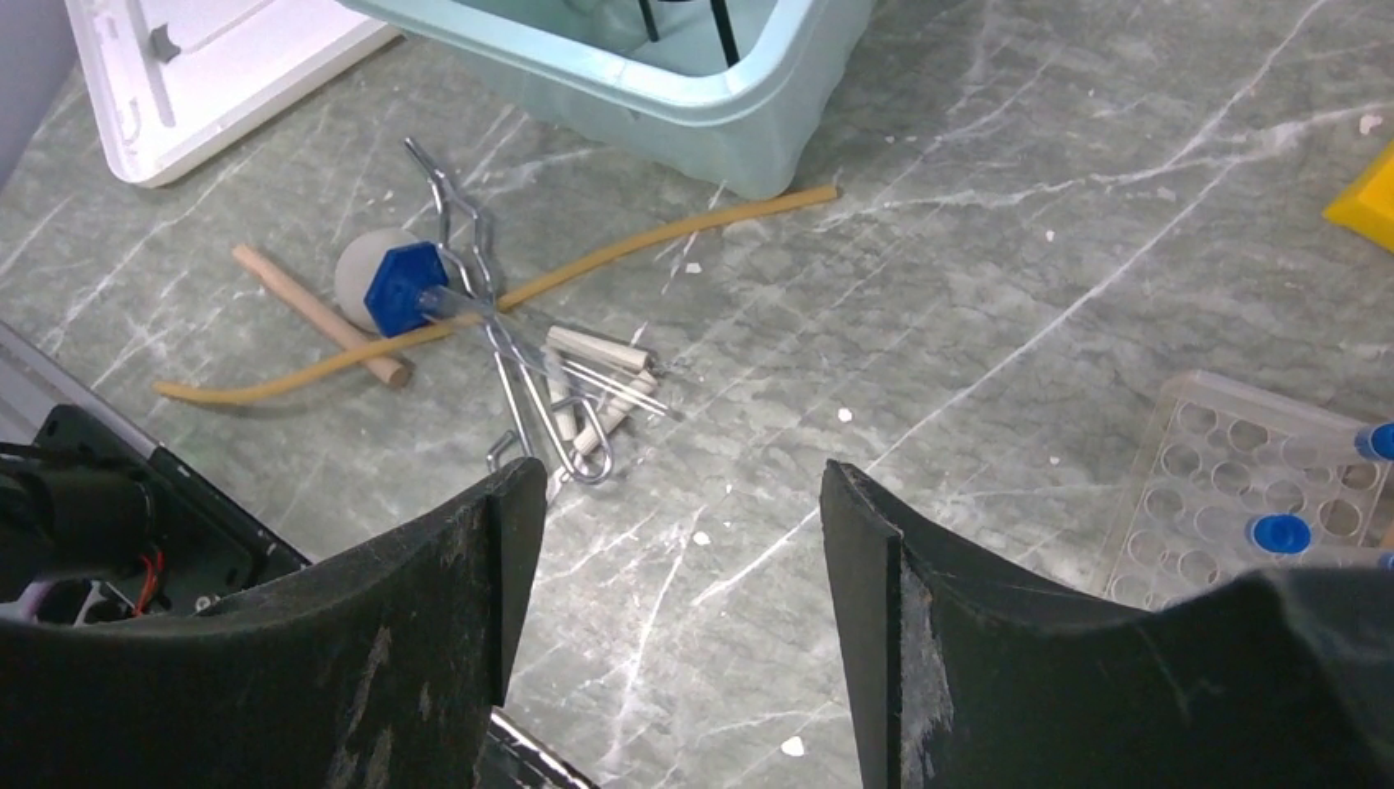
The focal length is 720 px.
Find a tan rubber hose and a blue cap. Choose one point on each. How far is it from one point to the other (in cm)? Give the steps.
Tan rubber hose: at (821, 196), depth ≈ 37.0 cm
Blue cap: at (408, 272), depth ≈ 37.9 cm
Difference across the image ≈ 22.2 cm
Depth difference = 37.9 − 37.0 = 0.9 cm
Distance = √(difference across the image² + depth difference²) = √(22.2² + 0.9²) = 22.2 cm
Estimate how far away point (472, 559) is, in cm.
10.7
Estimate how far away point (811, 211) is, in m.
0.373
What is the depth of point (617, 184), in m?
0.402
